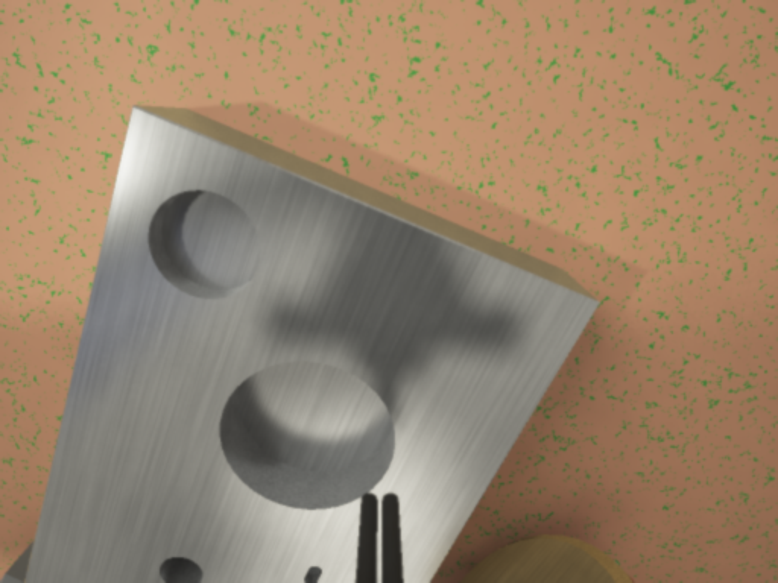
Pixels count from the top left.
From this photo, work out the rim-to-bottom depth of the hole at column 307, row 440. 1.8 cm
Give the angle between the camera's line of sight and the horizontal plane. 71 degrees
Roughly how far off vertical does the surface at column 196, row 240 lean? 90 degrees
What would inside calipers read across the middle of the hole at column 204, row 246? 2.8 cm
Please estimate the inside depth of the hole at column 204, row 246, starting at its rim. 0.8 cm
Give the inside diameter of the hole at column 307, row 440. 5.1 cm
